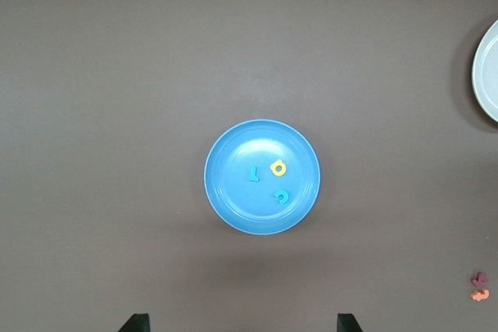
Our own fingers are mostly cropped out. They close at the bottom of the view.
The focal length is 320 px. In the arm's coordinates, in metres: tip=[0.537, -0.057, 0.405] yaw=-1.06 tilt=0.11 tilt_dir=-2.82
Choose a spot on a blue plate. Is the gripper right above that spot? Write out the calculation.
Blue plate: at (263, 170)
Going straight down, the gripper lands at: (263, 191)
Gap right in the picture: about 0.001 m
Gap up in the picture: about 0.037 m
Picture right, in the arm's axes = (cos(yaw), sin(yaw)) = (cos(-1.06), sin(-1.06)) = (0.489, -0.872)
Picture up, in the arm's axes = (-sin(yaw), cos(yaw)) = (0.872, 0.489)
Move = gap right * picture right + gap up * picture up = 0.001 * (0.489, -0.872) + 0.037 * (0.872, 0.489) = (0.033, 0.017) m
New position = tip + move = (0.537, -0.057) + (0.033, 0.017) = (0.570, -0.040) m
Distance to move = sqrt(0.033^2 + 0.017^2) = 0.037 m
Lined up (within 0.02 m)? 0.037 >= 0.02, so no
